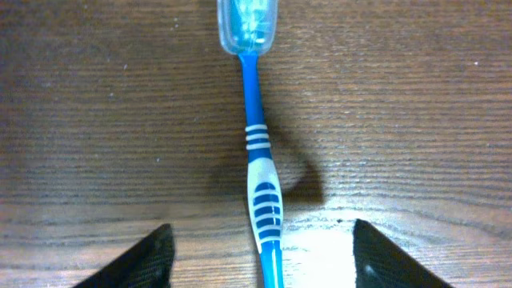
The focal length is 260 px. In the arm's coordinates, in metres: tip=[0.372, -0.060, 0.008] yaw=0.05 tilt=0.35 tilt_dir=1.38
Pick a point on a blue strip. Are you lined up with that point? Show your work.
Blue strip: at (267, 210)
Going straight down, the gripper lands at: (252, 234)
Gap right in the image ~ 0.005 m
Gap up in the image ~ 0.009 m
Image right, in the arm's axes = (cos(yaw), sin(yaw)) = (cos(0.05), sin(0.05)) = (0.999, 0.050)
Image up, in the arm's axes = (-sin(yaw), cos(yaw)) = (-0.050, 0.999)
Move = gap right * image right + gap up * image up = 0.005 * (0.999, 0.050) + 0.009 * (-0.050, 0.999) = (0.005, 0.009) m
New position = tip + move = (0.372, -0.060) + (0.005, 0.009) = (0.377, -0.051) m
Distance to move = sqrt(0.005**2 + 0.009**2) = 0.010 m
Lined up (within 0.02 m)? 0.010 < 0.02, so yes
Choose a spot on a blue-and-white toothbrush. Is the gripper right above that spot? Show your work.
Blue-and-white toothbrush: at (248, 16)
Going straight down, the gripper lands at: (252, 234)
Gap right in the image ~ -0.003 m
Gap up in the image ~ 0.078 m
Image right, in the arm's axes = (cos(yaw), sin(yaw)) = (cos(0.05), sin(0.05)) = (0.999, 0.050)
Image up, in the arm's axes = (-sin(yaw), cos(yaw)) = (-0.050, 0.999)
Move = gap right * image right + gap up * image up = -0.003 * (0.999, 0.050) + 0.078 * (-0.050, 0.999) = (-0.007, 0.078) m
New position = tip + move = (0.372, -0.060) + (-0.007, 0.078) = (0.365, 0.018) m
Distance to move = sqrt((-0.007)**2 + 0.078**2) = 0.078 m
Lined up (within 0.02 m)? 0.078 >= 0.02, so no
